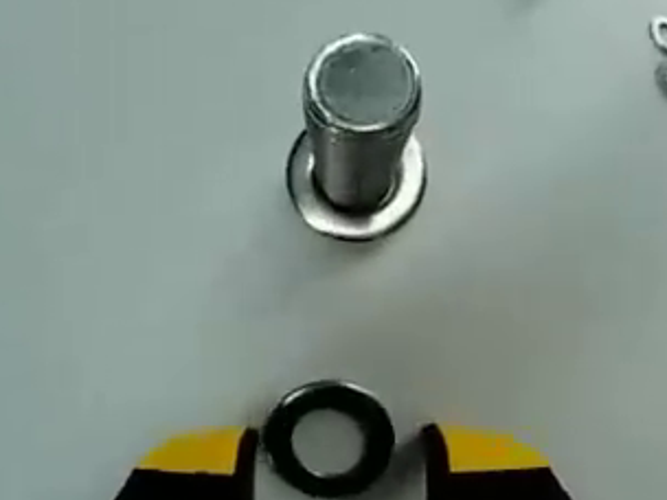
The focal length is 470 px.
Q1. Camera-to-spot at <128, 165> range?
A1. around 13.7cm

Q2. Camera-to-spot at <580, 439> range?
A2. around 12.5cm

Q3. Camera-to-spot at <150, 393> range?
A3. around 12.9cm

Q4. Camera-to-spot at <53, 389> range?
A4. around 12.9cm

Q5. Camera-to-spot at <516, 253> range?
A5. around 13.2cm

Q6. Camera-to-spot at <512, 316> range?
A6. around 13.0cm

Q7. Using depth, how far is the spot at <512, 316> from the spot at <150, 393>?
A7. around 11.1cm

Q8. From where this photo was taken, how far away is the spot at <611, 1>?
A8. around 14.2cm

